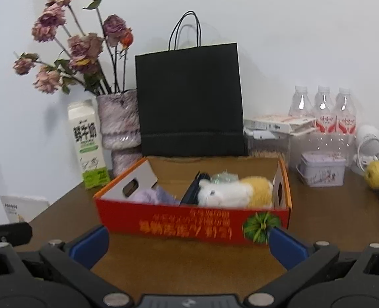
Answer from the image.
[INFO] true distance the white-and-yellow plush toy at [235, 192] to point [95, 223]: 293 mm.
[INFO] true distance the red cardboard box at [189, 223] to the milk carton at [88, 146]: 389 mm.
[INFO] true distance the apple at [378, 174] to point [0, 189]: 1584 mm.
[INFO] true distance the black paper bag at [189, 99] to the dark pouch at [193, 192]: 246 mm.
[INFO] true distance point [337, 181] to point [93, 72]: 642 mm.
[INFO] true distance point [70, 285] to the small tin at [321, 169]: 566 mm.
